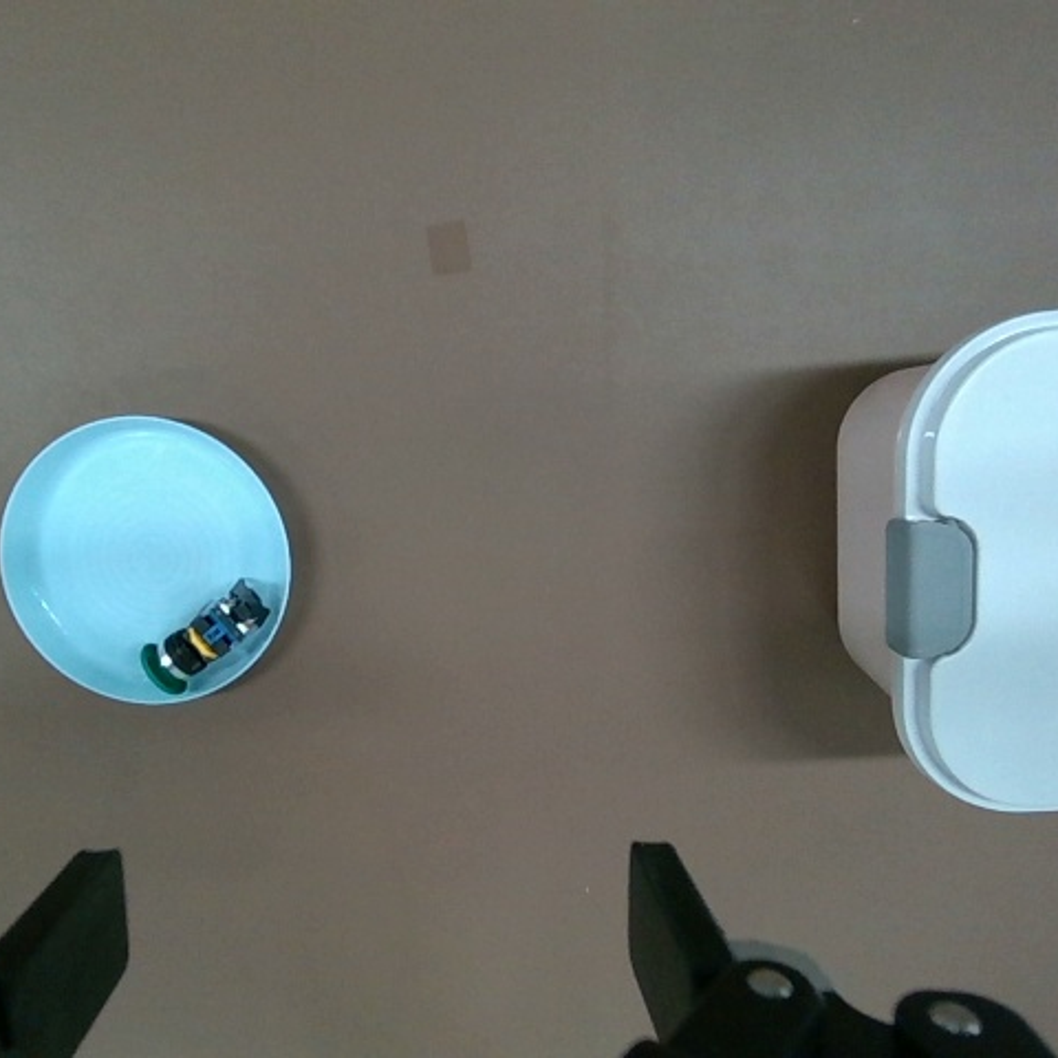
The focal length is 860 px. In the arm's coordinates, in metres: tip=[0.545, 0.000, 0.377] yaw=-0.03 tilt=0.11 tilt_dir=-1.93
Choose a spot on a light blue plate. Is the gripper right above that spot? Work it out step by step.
Light blue plate: pixel (137, 519)
Spot straight below the gripper: (441, 522)
Offset right in the picture ≈ -0.194 m
Offset up in the picture ≈ 0.005 m
Picture right, in the arm's axes = (cos(yaw), sin(yaw)) = (cos(-0.03), sin(-0.03)) = (1.000, -0.030)
Picture up, in the arm's axes = (-sin(yaw), cos(yaw)) = (0.030, 1.000)
Move = offset right × picture right + offset up × picture up = -0.194 × (1.000, -0.030) + 0.005 × (0.030, 1.000) = (-0.194, 0.011) m
New position = tip + move = (0.545, 0.000) + (-0.194, 0.011) = (0.351, 0.011) m
Length of the move = √((-0.194)² + 0.011²) = 0.194 m
Lined up (within 0.02 m)? 0.194 ≥ 0.02, so no
